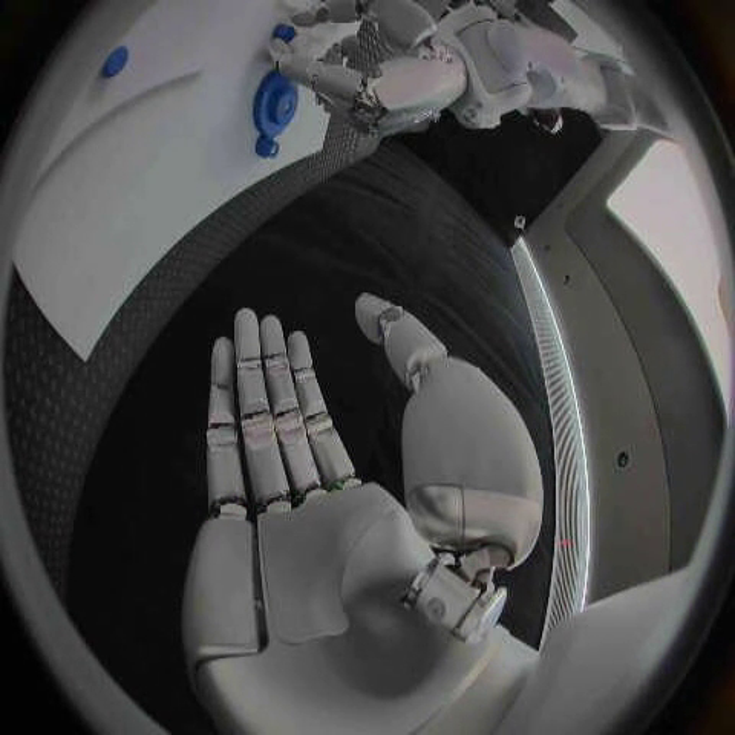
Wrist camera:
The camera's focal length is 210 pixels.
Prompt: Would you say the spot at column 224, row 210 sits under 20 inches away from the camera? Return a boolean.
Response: True

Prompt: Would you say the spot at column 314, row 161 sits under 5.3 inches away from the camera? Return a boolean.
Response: False

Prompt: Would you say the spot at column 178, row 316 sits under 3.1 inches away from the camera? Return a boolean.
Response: False

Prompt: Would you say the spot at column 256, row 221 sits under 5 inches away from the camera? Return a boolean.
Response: False

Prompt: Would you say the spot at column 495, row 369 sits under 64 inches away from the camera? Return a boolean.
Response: True

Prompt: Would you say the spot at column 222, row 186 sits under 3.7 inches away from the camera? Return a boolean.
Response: False

